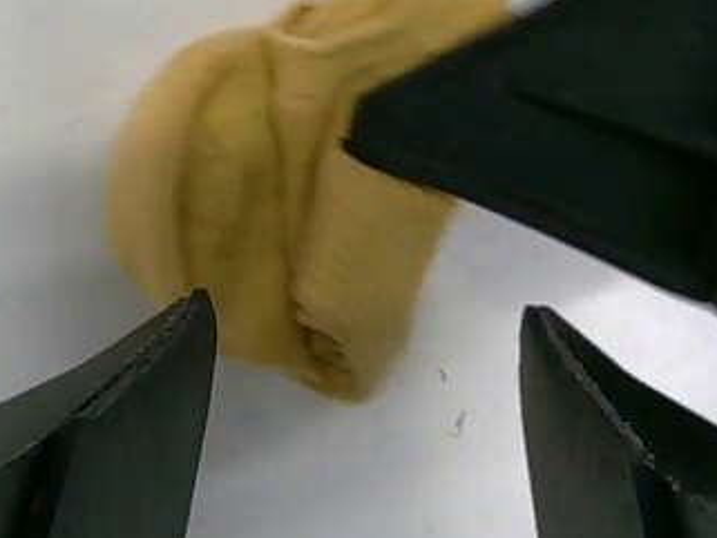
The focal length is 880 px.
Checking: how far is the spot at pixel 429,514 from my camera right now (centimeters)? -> Seen from the camera, the spot at pixel 429,514 lies at a depth of 22.8 centimeters.
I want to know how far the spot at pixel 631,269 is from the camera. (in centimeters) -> The spot at pixel 631,269 appears at a camera distance of 14.5 centimeters.
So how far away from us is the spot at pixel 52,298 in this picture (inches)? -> Along the camera's viewing axis, the spot at pixel 52,298 is 6.9 inches out.
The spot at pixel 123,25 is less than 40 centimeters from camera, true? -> Yes.
